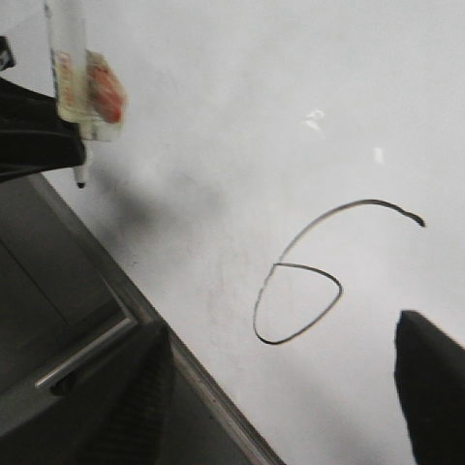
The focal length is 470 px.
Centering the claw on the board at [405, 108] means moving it 0.07 metres to the right and 0.04 metres up.
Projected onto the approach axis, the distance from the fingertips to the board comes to 0.16 metres.
